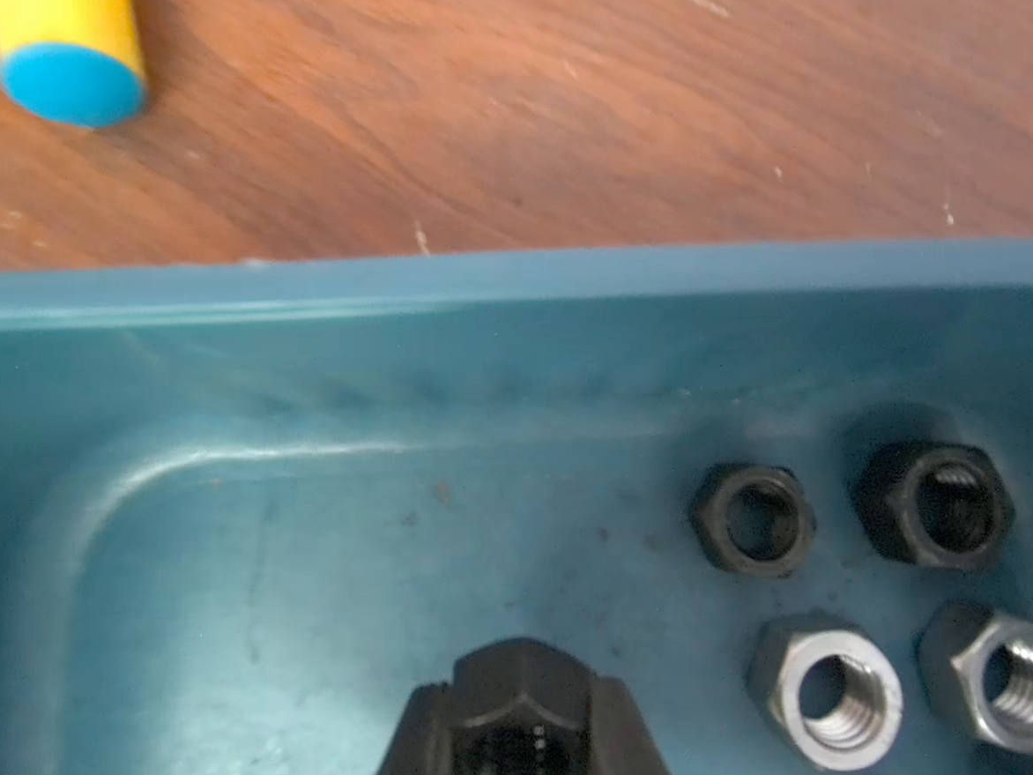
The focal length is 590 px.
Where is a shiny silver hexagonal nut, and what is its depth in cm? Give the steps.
Location: (1015, 715)
Edges: (974, 738), (1017, 618)
Apparent span = √((1017 − 974)² + (738 − 618)²) = 127 px
Real span ≈ 2.4 cm
Distance = focal length × real span ÷ apparent span = 590 × 2.4 ÷ 127 = 11.1 cm
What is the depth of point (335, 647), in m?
0.13
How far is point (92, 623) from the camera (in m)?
0.12
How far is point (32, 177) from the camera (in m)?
0.14
